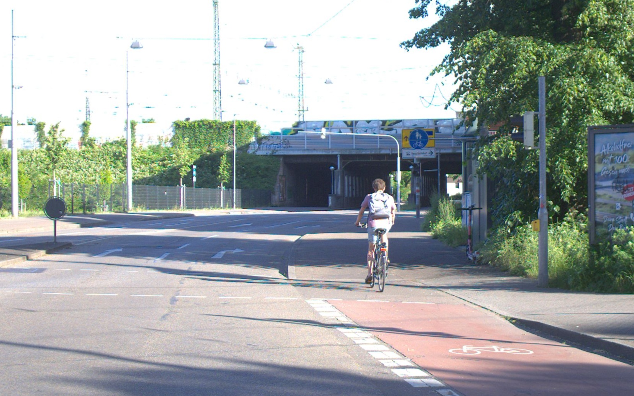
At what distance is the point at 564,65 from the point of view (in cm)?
2490

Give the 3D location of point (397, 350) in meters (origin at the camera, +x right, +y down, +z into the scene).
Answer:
(0.80, 1.52, 13.21)

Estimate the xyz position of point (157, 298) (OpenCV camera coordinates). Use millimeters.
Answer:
(-2343, 1474, 19500)

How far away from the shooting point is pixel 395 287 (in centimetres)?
2188

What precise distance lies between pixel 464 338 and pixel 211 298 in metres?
5.86

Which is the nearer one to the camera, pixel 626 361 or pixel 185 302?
pixel 626 361

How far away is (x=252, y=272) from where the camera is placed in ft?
87.5

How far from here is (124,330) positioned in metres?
14.3

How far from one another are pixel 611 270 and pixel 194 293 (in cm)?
669

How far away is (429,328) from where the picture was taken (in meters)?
15.9

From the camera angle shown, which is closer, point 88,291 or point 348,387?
point 348,387

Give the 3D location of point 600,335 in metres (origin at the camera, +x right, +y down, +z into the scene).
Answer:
(3.03, 1.46, 14.06)

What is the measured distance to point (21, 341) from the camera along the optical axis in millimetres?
13069

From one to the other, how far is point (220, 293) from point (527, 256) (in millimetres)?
7442

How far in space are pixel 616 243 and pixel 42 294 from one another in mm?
9044

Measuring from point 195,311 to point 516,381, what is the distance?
24.9 ft

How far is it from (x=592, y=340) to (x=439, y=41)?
50.0ft

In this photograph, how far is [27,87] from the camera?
2576 inches

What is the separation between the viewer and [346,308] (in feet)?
60.1

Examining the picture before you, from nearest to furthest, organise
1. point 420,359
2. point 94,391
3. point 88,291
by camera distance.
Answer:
point 94,391 → point 420,359 → point 88,291

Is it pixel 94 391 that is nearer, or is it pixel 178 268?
pixel 94 391

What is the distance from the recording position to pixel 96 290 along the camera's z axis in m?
20.9

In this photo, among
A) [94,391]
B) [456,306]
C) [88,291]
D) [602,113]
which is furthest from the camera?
[602,113]
